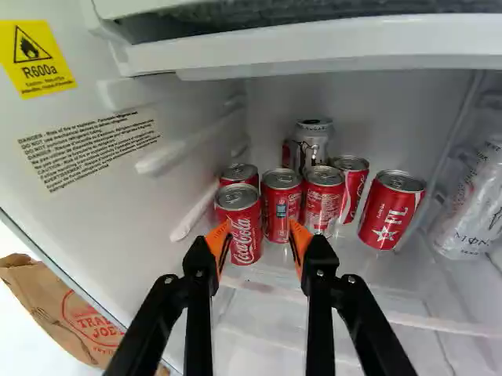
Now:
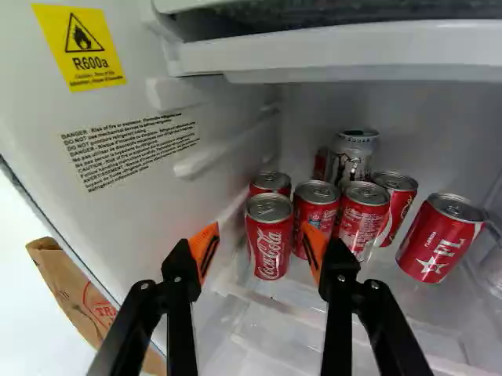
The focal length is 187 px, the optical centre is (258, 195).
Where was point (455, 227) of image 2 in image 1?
[399, 198]
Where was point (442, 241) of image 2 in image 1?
[390, 211]
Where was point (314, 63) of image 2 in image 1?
[249, 60]
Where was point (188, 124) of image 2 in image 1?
[146, 121]
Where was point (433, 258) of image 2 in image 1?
[385, 227]
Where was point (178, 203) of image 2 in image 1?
[144, 199]
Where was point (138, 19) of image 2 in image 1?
[83, 26]
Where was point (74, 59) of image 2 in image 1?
[23, 69]
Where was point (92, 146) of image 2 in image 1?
[48, 149]
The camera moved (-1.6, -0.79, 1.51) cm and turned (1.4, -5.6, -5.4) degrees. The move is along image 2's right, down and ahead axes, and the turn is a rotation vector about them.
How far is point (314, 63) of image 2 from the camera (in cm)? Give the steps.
In image 1: (249, 60)
Lens distortion: small
With the camera's turn undone = (249, 60) rotated by (-1.4, 5.6, 5.4) degrees = (280, 67)
Parallax in x = 280 - 314 = -34 px
Pixels from centre = 280 - 258 = 22 px
Depth = (focal length * move right - pixels from centre * move ahead) / parallax = (187 * (-1.6) - 22 * 1.51) / (-34) = (-299.2 - 33.22) / (-34) = -332.42 / (-34) = 9.8 cm
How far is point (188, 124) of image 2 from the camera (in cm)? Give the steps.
In image 1: (146, 121)
Lens distortion: small
With the camera's turn undone = (146, 121) rotated by (-1.4, 5.6, 5.4) degrees = (177, 121)
Parallax in x = 177 - 188 = -11 px
Pixels from centre = 177 - 258 = -81 px
Depth = (focal length * move right - pixels from centre * move ahead) / parallax = (187 * (-1.6) - (-81) * 1.51) / (-11) = (-299.2 - (-122.31)) / (-11) = -176.89 / (-11) = 16.1 cm
